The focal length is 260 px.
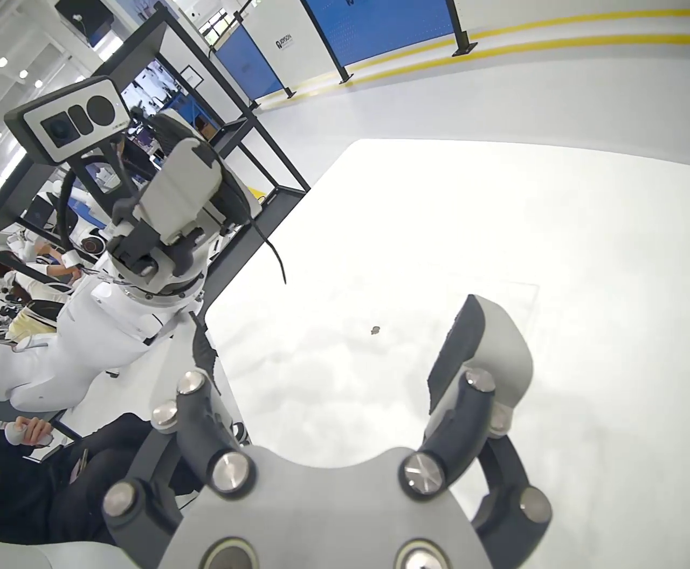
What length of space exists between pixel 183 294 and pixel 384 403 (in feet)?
0.782

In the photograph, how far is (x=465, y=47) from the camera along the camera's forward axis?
1.804m

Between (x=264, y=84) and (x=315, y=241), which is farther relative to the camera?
(x=264, y=84)

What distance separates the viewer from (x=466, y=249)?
33.8 centimetres

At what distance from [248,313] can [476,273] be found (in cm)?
41.6

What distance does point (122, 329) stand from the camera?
0.281 meters

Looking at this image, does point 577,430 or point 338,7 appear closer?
point 577,430

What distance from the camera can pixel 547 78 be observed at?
1307mm

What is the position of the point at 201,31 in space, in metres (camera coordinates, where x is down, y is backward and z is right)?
(-3.832, -3.600, -1.931)

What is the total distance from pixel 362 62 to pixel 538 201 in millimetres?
3387

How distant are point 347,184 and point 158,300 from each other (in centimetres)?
46.1

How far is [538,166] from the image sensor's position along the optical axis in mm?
339

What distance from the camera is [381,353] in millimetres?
331

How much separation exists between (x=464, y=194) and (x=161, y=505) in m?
0.447

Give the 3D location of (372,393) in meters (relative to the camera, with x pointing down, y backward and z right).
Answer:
(0.128, -0.312, 0.047)

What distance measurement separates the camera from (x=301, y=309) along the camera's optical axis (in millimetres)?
455

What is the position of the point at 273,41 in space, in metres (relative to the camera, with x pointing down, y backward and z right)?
(-3.051, -3.042, -0.719)

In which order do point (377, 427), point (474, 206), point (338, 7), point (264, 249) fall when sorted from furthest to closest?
point (338, 7) > point (264, 249) > point (474, 206) > point (377, 427)

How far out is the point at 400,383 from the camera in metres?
0.299

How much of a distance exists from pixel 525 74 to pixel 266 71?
3509 millimetres

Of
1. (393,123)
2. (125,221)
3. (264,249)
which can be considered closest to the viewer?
(125,221)

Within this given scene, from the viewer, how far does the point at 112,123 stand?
0.170 m

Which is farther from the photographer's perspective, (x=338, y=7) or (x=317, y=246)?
(x=338, y=7)
